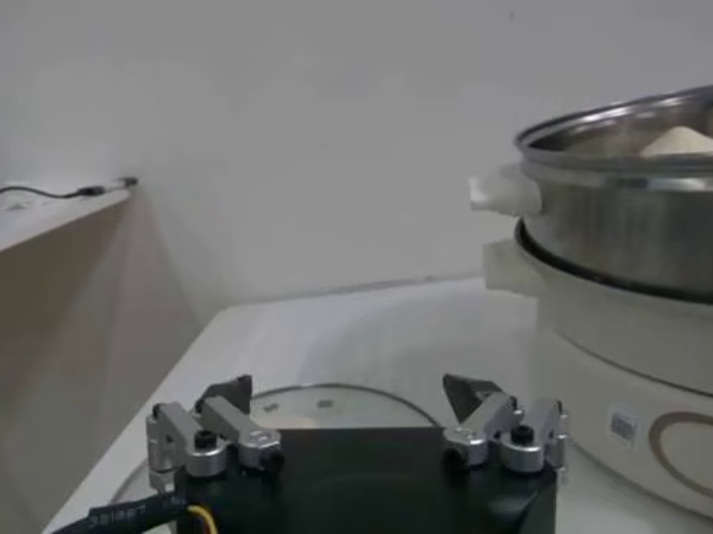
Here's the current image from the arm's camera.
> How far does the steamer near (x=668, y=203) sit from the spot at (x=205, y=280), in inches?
My estimate is 25 inches.
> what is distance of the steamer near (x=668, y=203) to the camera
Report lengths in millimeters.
Approximately 237 millimeters.
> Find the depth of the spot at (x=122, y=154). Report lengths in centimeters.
Depth: 68 centimeters.
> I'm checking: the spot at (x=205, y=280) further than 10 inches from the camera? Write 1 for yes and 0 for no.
1
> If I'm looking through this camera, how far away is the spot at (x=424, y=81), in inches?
Its depth is about 24 inches.
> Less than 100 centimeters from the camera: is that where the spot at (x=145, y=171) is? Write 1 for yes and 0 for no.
1
